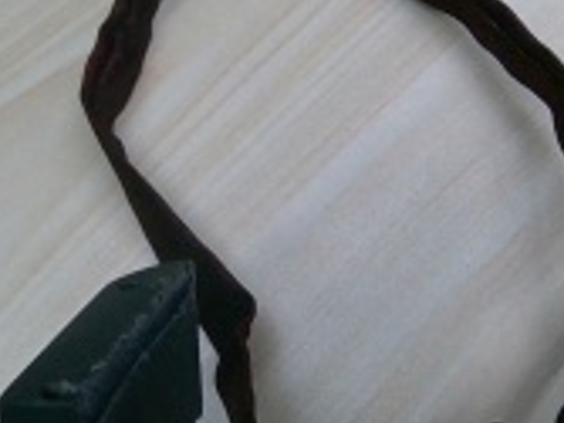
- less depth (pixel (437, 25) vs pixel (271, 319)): pixel (271, 319)
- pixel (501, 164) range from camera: 157 millimeters
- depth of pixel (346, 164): 165 millimeters
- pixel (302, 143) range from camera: 170 millimeters
